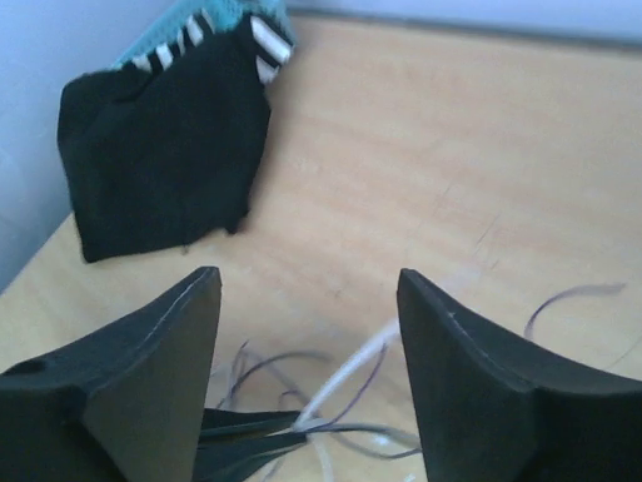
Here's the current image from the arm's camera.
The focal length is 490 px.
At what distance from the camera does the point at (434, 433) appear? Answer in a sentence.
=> The camera sees the point at (434, 433) at a depth of 0.106 m.
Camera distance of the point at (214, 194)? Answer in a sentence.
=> The point at (214, 194) is at a depth of 0.592 m.
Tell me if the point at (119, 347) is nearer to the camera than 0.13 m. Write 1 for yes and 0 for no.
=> 1
